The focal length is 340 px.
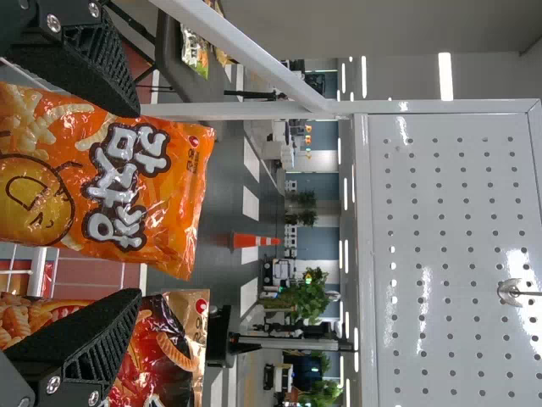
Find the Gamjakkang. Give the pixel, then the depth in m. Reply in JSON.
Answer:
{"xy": [109, 182], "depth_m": 0.282}

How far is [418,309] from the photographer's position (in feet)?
0.961

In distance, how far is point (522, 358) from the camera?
27.6 cm

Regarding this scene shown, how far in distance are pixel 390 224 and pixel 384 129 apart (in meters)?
0.092

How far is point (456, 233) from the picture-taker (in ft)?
0.983

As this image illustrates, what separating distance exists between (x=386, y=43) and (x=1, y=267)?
2.351 meters

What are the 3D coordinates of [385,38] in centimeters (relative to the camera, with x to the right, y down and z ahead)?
(70.3, -103.5, 210.0)

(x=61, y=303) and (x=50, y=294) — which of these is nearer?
(x=61, y=303)

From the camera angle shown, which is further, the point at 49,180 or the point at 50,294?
the point at 50,294

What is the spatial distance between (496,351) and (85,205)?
14.39 inches

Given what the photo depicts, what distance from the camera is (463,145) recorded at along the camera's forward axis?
1.021 feet

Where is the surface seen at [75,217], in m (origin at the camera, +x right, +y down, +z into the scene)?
(-0.164, 0.013, 0.272)

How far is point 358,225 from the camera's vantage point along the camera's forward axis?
0.312 meters

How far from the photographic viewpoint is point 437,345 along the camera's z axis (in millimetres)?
286

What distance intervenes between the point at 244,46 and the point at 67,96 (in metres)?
0.151

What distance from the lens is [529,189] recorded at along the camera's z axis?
297 millimetres

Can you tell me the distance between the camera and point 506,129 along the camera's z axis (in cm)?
30.8
